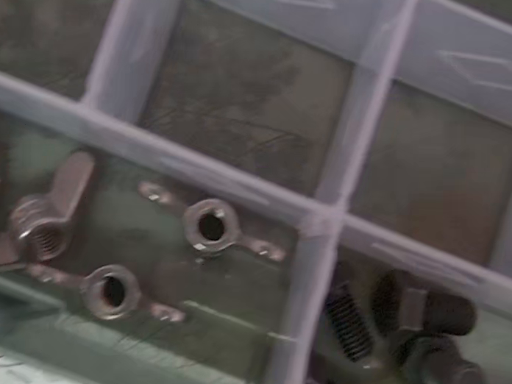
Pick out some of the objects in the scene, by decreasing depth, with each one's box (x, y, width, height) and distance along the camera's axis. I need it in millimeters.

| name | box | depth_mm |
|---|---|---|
| dark metal bolt | [324, 262, 50, 101] | 175 |
| dark metal bolt | [372, 271, 105, 65] | 169 |

